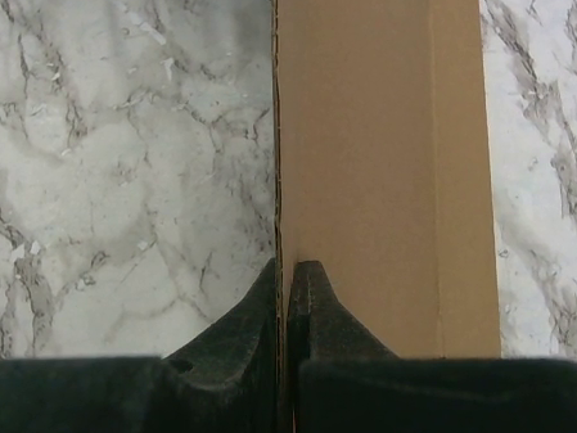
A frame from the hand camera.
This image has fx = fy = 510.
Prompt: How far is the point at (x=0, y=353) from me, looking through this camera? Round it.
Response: ~0.33 m

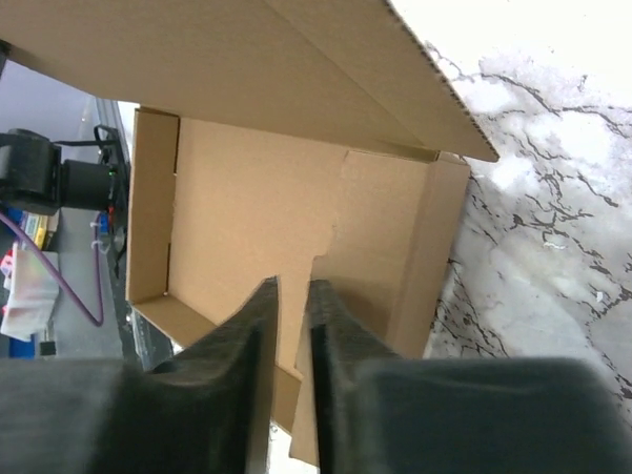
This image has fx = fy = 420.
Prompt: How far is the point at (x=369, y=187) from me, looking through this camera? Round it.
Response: ~0.14 m

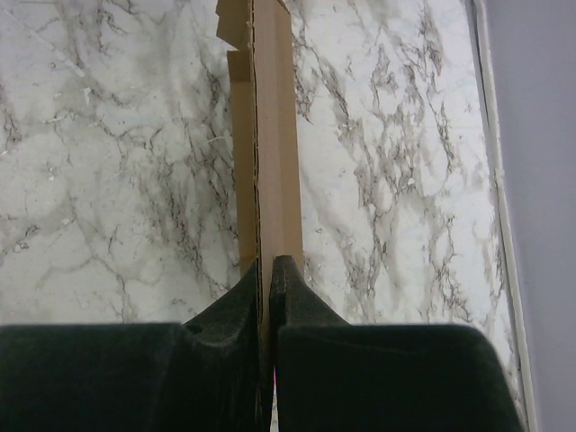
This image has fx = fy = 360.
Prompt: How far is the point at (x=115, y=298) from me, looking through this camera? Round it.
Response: ~0.35 m

